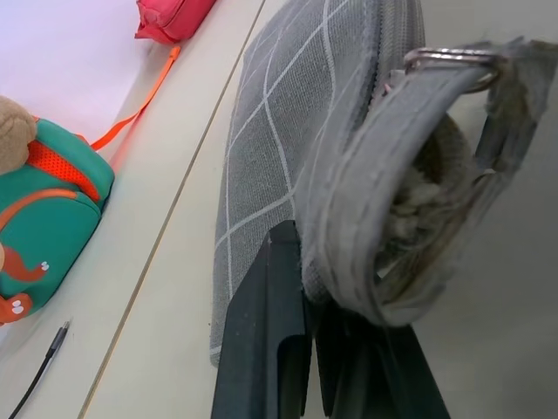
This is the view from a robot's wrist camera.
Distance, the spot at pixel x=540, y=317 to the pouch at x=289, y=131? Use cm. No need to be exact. Around 9cm, point to point.
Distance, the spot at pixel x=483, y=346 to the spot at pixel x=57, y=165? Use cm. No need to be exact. Around 41cm, point to point.
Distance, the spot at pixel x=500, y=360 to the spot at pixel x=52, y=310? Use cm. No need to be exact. Around 43cm, point to point.
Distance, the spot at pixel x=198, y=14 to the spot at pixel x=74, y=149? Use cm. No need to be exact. Around 24cm, point to point.
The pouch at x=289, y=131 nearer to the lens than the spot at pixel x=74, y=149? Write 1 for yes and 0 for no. 1
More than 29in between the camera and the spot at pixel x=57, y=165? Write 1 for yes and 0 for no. 0
